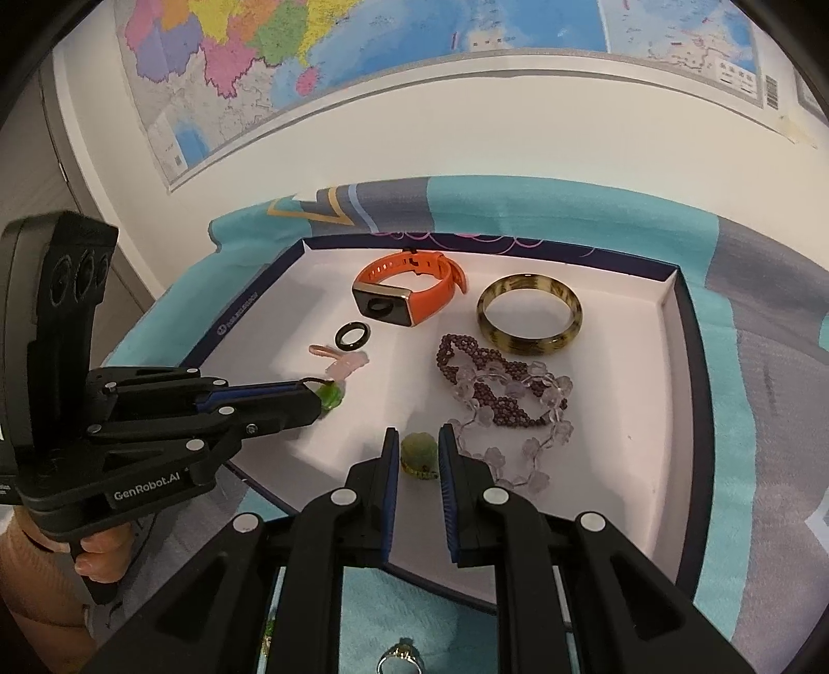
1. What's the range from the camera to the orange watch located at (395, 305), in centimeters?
18.3 cm
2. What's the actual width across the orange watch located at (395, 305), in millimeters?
70 mm
